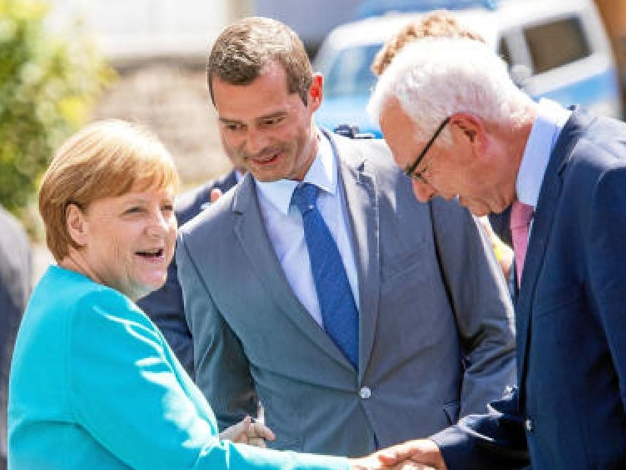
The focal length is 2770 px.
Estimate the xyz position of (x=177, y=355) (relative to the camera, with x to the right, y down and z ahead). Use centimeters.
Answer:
(-42, 37, 852)

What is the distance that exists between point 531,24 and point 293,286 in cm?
2157

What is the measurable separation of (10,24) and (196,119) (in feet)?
28.7

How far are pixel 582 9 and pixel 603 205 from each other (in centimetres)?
2615

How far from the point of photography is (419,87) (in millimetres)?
5847

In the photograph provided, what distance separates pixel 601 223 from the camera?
17.2 feet

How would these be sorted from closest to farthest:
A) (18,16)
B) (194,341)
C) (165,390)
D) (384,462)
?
(165,390) → (384,462) → (194,341) → (18,16)

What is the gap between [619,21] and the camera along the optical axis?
56206mm

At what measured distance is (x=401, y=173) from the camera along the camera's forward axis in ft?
24.1

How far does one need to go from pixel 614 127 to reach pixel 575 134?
83 mm

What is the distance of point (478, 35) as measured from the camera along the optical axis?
27.5 feet

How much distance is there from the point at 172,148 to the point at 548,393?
27741mm

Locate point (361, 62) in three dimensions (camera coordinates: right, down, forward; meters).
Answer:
(0.47, -1.66, 26.75)

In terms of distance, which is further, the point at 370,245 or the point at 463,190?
the point at 370,245

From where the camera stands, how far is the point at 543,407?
220 inches

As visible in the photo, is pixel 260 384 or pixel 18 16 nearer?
pixel 260 384

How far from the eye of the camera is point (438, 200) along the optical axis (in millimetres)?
7250

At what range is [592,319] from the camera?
5.41 meters

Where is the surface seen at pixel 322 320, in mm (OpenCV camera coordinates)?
(24, 220, 7128)

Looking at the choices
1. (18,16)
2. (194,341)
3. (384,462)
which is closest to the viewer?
(384,462)

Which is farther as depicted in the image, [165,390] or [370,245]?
[370,245]

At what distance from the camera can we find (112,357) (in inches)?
210

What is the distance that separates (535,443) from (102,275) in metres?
0.96
